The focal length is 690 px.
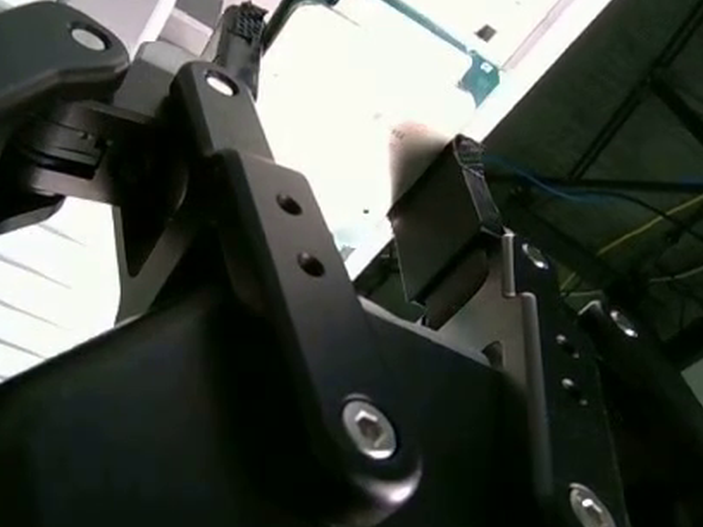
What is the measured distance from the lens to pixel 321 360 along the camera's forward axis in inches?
2.87

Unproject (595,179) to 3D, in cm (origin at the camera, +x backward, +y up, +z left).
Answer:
(-137.3, 16.3, -47.2)

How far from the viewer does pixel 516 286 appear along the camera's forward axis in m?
0.116

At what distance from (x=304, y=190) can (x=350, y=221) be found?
71 mm

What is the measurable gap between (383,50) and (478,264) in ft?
0.155

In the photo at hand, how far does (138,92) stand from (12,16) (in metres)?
0.022

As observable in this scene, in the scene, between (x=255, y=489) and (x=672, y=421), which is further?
(x=672, y=421)

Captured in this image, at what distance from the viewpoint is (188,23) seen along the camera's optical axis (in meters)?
0.298

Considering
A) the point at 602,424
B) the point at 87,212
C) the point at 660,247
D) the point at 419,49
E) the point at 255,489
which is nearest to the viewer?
the point at 255,489

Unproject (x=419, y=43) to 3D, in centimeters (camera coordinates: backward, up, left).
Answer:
(-14.2, 4.5, -1.4)

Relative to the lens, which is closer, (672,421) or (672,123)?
(672,421)

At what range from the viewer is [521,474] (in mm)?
84

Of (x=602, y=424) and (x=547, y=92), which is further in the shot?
(x=547, y=92)

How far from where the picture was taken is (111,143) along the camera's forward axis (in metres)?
0.106

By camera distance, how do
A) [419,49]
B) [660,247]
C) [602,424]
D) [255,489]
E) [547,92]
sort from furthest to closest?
[660,247] > [547,92] > [419,49] > [602,424] > [255,489]

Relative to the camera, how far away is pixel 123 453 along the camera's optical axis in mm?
62

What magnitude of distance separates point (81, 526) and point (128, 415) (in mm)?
12

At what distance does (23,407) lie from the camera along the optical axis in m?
0.060

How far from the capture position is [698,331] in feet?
4.554

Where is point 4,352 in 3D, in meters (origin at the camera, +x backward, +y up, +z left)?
(-0.480, -0.065, 0.254)

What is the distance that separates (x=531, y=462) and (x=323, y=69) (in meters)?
0.088

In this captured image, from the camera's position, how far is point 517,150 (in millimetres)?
1360
